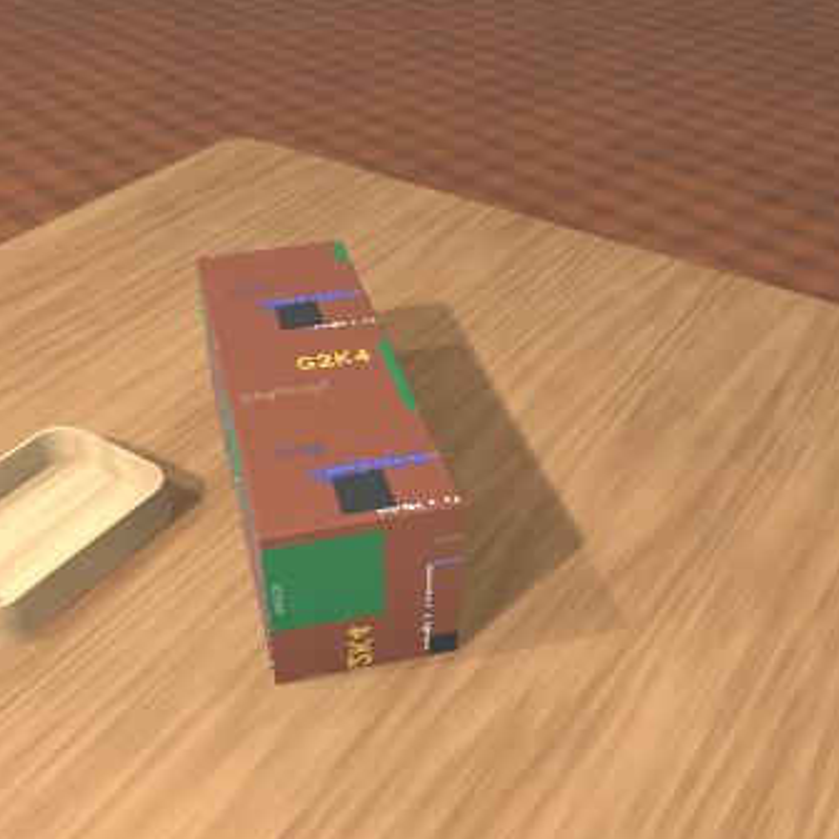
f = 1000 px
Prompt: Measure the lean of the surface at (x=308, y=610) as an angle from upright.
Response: 0°

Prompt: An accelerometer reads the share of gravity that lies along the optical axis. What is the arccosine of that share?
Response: 54°

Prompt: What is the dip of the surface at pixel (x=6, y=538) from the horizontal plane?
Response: 0°

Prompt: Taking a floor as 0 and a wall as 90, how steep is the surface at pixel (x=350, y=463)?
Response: 0°

